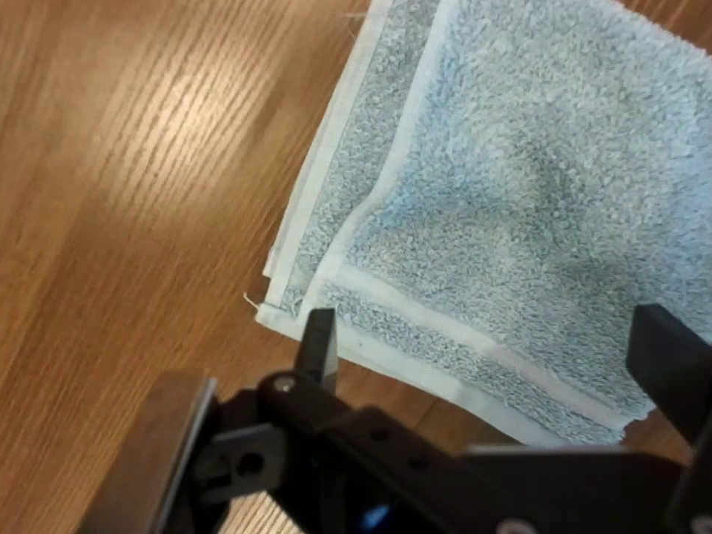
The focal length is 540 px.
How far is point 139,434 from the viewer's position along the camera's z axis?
100mm

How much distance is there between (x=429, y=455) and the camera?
0.085 meters

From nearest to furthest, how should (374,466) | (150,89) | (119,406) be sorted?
(374,466), (150,89), (119,406)

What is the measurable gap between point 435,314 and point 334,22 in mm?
130

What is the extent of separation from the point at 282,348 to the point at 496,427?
117mm

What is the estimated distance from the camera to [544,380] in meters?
0.251

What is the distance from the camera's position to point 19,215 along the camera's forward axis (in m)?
0.258

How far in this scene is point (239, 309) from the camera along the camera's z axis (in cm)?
26.5

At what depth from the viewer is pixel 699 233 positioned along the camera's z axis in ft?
0.700

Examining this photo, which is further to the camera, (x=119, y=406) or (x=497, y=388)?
(x=119, y=406)

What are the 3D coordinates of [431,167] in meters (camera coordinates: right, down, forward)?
(0.031, -0.041, 0.223)

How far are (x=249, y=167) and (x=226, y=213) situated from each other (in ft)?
0.079

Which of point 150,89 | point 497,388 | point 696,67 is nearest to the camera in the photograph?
point 696,67

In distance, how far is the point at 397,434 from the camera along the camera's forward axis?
0.091m

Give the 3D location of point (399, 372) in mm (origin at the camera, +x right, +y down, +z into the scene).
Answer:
(21, 51, 260)

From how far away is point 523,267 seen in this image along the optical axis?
23.7cm

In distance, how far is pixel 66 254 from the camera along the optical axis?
0.863 feet

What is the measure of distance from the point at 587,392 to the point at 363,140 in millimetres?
156

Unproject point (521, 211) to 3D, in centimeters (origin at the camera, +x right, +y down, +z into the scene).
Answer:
(7.1, -2.4, 22.7)

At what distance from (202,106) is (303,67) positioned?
46mm

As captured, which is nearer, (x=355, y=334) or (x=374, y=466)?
(x=374, y=466)

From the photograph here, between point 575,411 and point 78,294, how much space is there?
24.5cm
